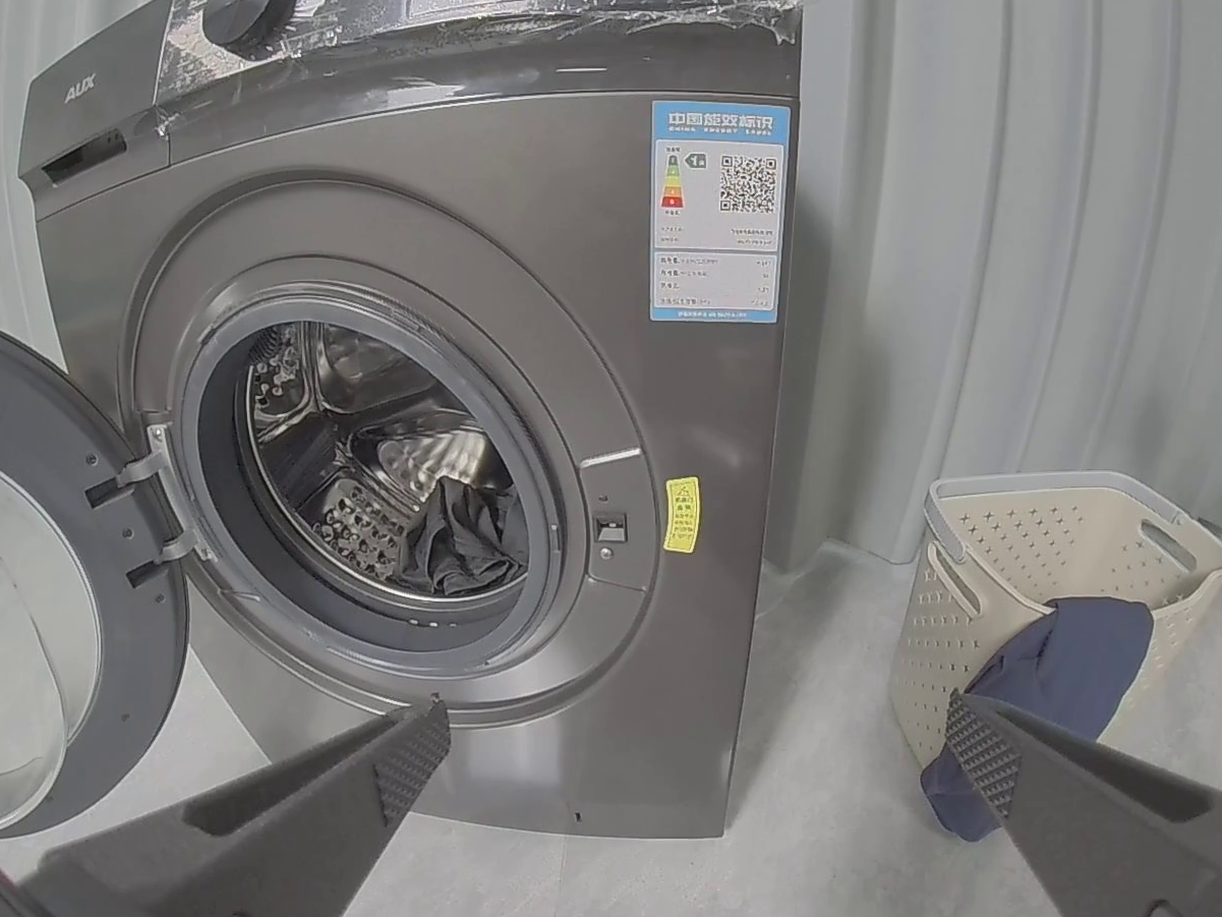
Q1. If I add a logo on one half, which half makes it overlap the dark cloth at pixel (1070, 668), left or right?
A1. Right

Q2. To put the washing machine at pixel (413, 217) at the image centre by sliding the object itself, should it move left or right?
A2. Right

